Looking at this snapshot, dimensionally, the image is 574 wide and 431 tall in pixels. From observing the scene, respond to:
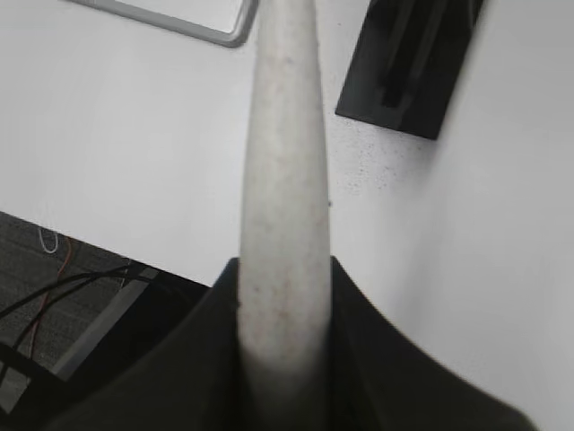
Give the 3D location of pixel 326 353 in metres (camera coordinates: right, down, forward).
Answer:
(0.008, 0.031, 0.088)

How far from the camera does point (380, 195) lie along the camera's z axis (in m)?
0.332

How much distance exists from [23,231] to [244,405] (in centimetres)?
157.4

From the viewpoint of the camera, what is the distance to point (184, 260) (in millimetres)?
360

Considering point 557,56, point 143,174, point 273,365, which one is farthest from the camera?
point 143,174

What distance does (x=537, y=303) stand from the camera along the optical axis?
0.313 meters

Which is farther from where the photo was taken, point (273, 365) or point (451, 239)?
point (451, 239)

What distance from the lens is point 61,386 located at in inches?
21.15

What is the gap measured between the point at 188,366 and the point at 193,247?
0.295 m

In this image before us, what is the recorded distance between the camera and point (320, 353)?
83 mm

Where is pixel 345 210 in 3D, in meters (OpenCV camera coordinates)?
(0.044, 0.009, 0.337)

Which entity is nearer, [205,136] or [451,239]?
[451,239]

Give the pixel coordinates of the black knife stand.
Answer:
(408,63)

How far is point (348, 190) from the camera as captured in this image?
0.336m

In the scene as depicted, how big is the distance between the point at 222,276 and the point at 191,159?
0.878 feet

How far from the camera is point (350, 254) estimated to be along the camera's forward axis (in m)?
0.336

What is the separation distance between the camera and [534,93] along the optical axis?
313mm

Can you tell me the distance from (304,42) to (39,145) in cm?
37.4

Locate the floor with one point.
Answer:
[63,287]
